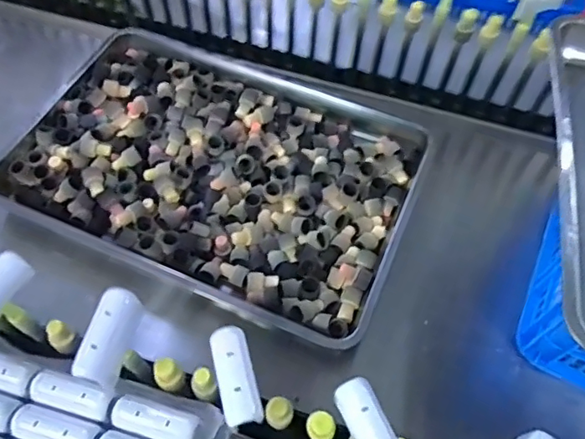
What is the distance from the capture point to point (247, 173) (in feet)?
2.653

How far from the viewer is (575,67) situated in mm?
585

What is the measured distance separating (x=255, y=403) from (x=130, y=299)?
141 millimetres

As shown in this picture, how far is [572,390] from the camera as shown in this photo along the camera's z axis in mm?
738

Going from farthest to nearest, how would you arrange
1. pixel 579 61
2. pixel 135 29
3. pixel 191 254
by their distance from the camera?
pixel 135 29 > pixel 191 254 > pixel 579 61

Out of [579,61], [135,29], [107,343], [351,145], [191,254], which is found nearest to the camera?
[107,343]

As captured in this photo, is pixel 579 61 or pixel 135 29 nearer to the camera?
pixel 579 61

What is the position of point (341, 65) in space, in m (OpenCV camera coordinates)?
(0.083, -0.264, 0.904)

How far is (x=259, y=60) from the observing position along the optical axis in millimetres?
956

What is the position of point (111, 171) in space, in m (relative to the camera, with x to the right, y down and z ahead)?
(-0.268, -0.071, 0.792)

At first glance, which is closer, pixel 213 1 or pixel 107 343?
pixel 107 343

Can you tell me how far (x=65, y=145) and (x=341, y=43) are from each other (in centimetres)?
46.5

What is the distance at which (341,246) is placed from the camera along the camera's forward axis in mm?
752

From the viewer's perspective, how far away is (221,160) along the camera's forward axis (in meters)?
0.815

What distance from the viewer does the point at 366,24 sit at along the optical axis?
83.0 centimetres

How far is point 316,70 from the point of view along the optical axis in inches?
36.75

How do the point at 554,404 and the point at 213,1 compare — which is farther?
the point at 213,1

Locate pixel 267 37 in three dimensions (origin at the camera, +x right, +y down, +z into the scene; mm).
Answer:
(-44, -319, 923)

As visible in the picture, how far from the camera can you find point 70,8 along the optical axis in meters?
0.992

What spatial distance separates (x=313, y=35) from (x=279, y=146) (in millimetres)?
205

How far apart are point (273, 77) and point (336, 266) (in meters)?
0.385

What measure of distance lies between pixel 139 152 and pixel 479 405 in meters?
0.632

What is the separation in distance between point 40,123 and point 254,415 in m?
0.610
